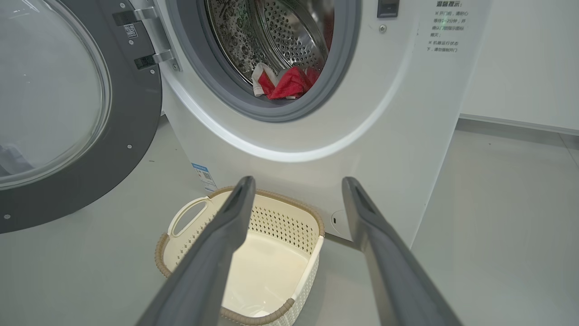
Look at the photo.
Operator: The steel drum at column 280, row 35 — depth?
(A) 683 mm
(B) 2321 mm
(C) 1027 mm
(D) 1544 mm
Robot: (A) 683 mm
Operator: Work out which of the surface at column 485, row 246 and the clothes at column 289, row 83 is closer to the camera.
(A) the clothes at column 289, row 83
(B) the surface at column 485, row 246
Robot: (A) the clothes at column 289, row 83
Operator: What distance separates the surface at column 167, row 267 from the camera?
(A) 83 mm
(B) 178 mm
(C) 381 mm
(D) 815 mm
Robot: (C) 381 mm
Operator: how far away is the surface at column 498, row 247 from the camera in this shot
(A) 295 mm
(B) 492 mm
(C) 1365 mm
(D) 819 mm
Robot: (B) 492 mm
Operator: Tell me the distance from the camera to the grey rubber gasket at column 271, row 111.
(A) 263 mm
(B) 400 mm
Robot: (B) 400 mm
Operator: quick check: the surface at column 213, row 41 or the surface at column 66, row 58 closer to cam?
(A) the surface at column 66, row 58
(B) the surface at column 213, row 41
Robot: (A) the surface at column 66, row 58
